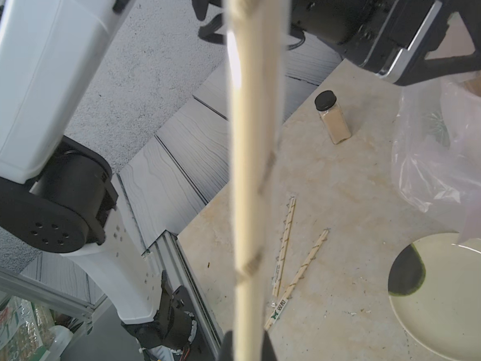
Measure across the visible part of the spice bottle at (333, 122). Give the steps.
Actual size ~ 11.0 cm
Edge pixels: (321, 92), (341, 141)
Apparent size = sqrt((341 - 321)**2 + (141 - 92)**2) = 53 px
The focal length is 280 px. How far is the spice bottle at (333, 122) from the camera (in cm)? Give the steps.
Depth = focal length * actual size / apparent size = 280 * 11.0 / 53 = 58.1 cm
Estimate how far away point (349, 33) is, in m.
0.179
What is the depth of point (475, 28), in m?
0.164
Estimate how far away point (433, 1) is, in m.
0.149
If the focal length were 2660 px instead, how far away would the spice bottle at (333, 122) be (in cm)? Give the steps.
Depth = focal length * actual size / apparent size = 2660 * 11.0 / 53 = 552.1 cm
